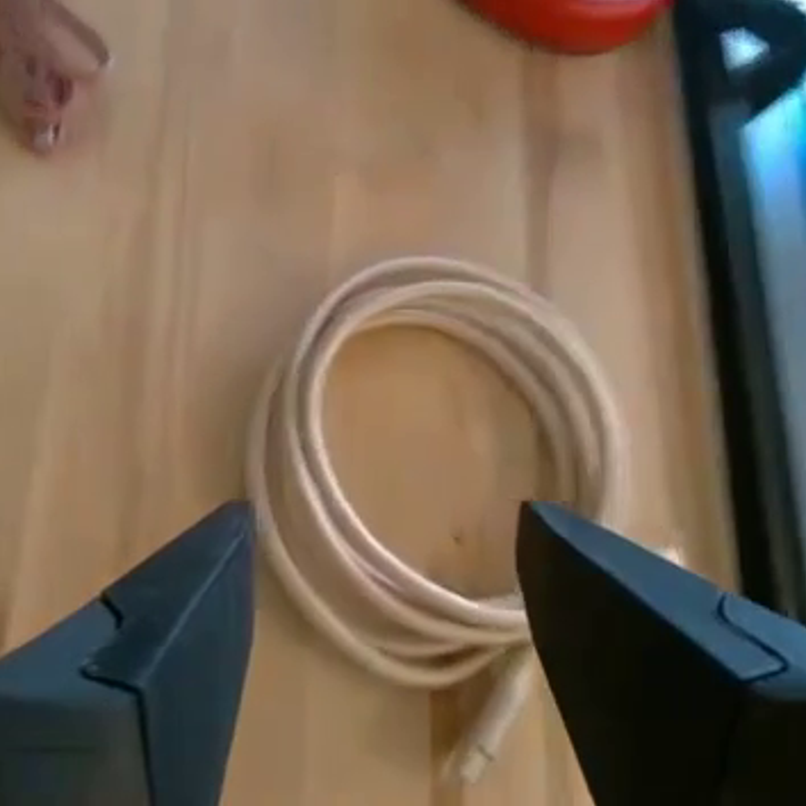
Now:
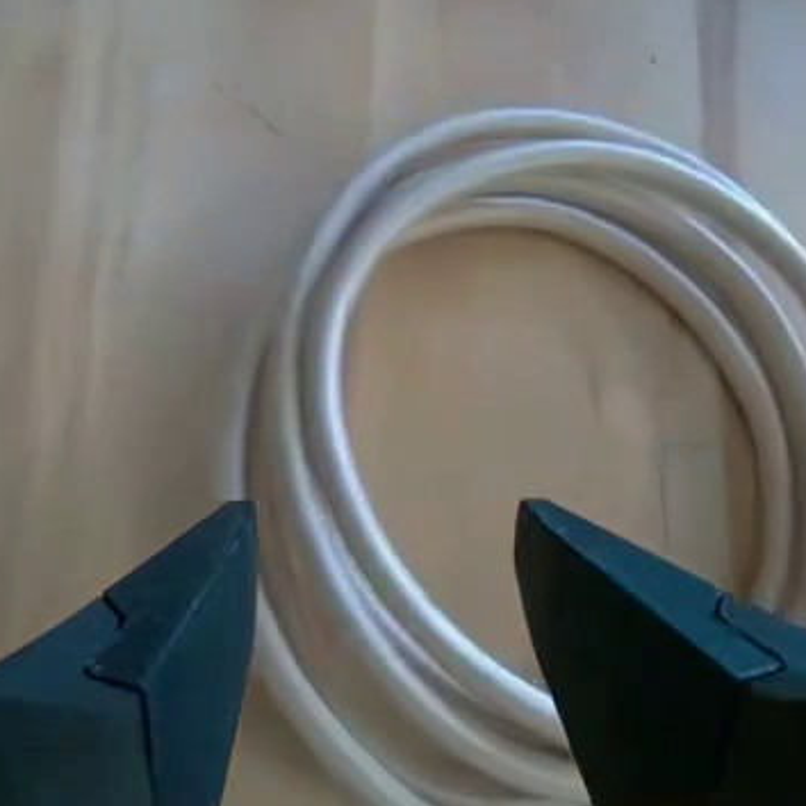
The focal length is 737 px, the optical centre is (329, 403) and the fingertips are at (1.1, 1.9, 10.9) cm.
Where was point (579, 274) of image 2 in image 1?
[453, 354]
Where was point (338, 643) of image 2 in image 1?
[324, 561]
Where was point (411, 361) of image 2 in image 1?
[355, 404]
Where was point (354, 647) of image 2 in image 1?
[331, 561]
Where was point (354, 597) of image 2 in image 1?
[333, 535]
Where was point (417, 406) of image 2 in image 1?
[359, 430]
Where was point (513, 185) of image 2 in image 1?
[417, 303]
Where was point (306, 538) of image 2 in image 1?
[303, 499]
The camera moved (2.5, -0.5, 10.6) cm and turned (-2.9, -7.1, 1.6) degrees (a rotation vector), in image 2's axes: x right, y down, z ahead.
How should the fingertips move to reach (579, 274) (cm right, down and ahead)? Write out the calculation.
Same point in image 1: (453, 354)
Lens distortion: small
Corrected for the turn = (453, 354) rotated by (2.9, 7.1, -1.6) degrees = (548, 309)
Shift in y = 309 - 274 = 35 px
Pixels from centre = 309 - 403 = -94 px
Depth = (focal length * move down - pixels from centre * move ahead) / shift = (737 * (-0.5) - (-94) * 10.6) / 35 = (-368.5 - (-996.4)) / 35 = 627.9 / 35 = 17.9 cm
Right of the camera = (x - centre x) * depth / focal length = (579 - 329) * 17.9 / 737 = 6.1 cm
Down from the camera = (y - centre y) * depth / focal length = (274 - 403) * 17.9 / 737 = -3.1 cm
From the fingertips = (right, down, depth) - fingertips = (6.1, -3.1, 17.9) - (1.1, 1.9, 10.9) = (5.0, -5.0, 7.0) cm
Is that point where the fingertips would close? no
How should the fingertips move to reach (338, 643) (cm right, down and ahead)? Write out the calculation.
Same point in image 1: (324, 561)
Lens distortion: small
Corrected for the turn = (324, 561) rotated by (2.9, 7.1, -1.6) degrees = (419, 522)
Shift in y = 522 - 643 = -121 px
Pixels from centre = 522 - 403 = 119 px
Depth = (focal length * move down - pixels from centre * move ahead) / shift = (737 * (-0.5) - 119 * 10.6) / (-121) = (-368.5 - 1261.4) / (-121) = -1629.9 / (-121) = 13.5 cm
Right of the camera = (x - centre x) * depth / focal length = (338 - 329) * 13.5 / 737 = 0.2 cm
Down from the camera = (y - centre y) * depth / focal length = (643 - 403) * 13.5 / 737 = 4.4 cm
From the fingertips = (right, down, depth) - fingertips = (0.2, 4.4, 13.5) - (1.1, 1.9, 10.9) = (-0.9, 2.5, 2.6) cm
Is that point where the fingertips would close? no
